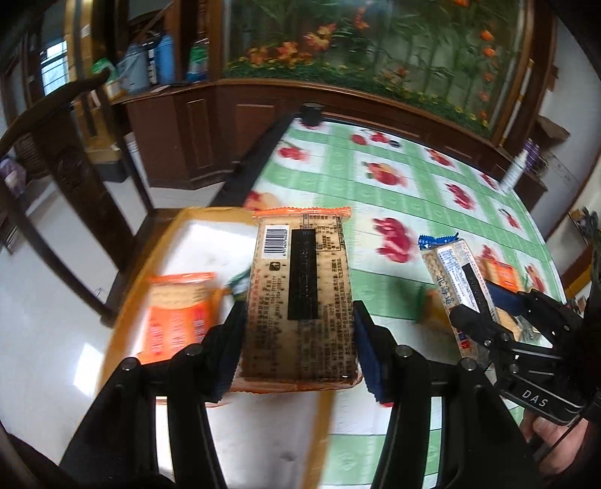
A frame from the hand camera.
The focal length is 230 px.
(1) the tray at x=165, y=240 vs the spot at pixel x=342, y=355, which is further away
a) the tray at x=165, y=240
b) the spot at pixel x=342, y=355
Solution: a)
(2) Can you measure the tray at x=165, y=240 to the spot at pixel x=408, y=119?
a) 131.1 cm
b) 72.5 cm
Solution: a)
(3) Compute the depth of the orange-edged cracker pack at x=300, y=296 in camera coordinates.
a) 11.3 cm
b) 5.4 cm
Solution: a)
